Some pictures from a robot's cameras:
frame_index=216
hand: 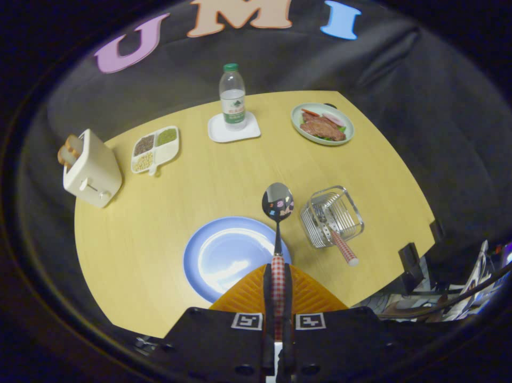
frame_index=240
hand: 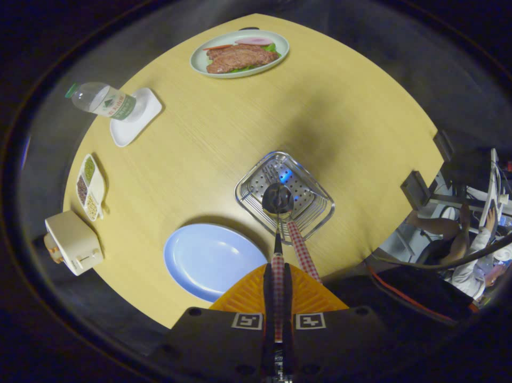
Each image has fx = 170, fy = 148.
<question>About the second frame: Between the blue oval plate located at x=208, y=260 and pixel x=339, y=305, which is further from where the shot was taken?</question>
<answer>blue oval plate located at x=208, y=260</answer>
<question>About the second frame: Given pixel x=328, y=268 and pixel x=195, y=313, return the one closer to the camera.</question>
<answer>pixel x=195, y=313</answer>
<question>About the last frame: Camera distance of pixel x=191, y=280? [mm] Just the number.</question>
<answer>308</answer>
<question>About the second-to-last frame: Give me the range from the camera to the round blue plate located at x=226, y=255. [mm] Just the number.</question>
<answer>322</answer>
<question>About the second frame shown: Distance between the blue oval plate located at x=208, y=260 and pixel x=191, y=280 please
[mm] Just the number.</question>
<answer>79</answer>
